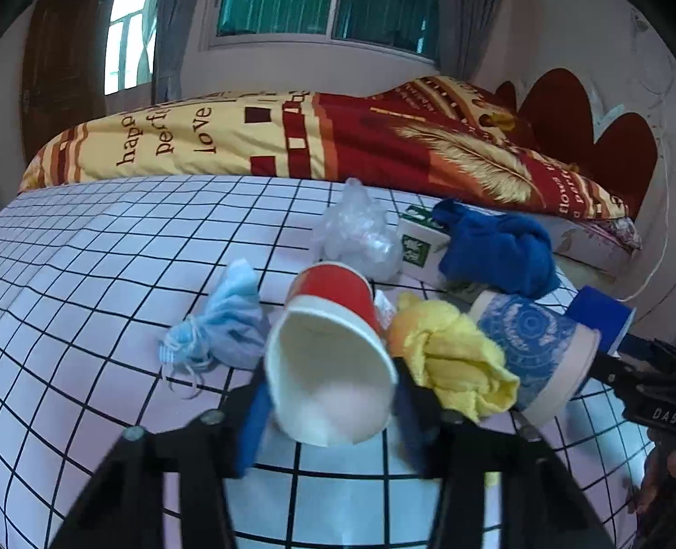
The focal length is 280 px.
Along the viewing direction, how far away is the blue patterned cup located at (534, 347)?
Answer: About 124 mm from the camera.
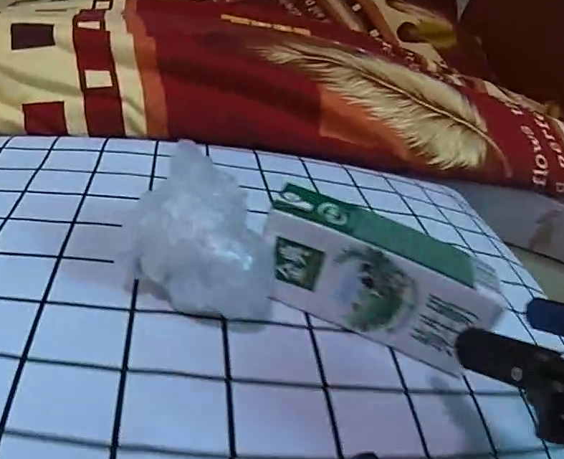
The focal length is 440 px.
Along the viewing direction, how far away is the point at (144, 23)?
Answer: About 449 mm from the camera.
